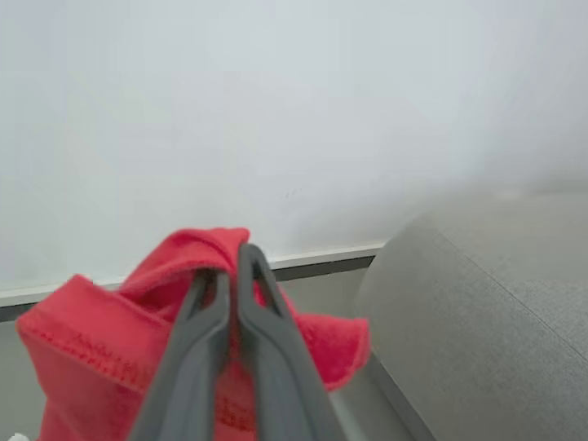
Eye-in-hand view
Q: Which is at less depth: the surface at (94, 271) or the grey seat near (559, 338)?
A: The grey seat near (559, 338).
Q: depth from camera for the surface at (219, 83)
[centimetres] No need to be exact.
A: 58 cm.
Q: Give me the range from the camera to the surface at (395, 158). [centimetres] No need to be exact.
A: 84 cm.
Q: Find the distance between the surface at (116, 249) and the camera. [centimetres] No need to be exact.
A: 66 cm.
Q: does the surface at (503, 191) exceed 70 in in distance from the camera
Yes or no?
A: No.
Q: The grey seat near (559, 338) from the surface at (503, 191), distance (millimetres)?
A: 679 mm.
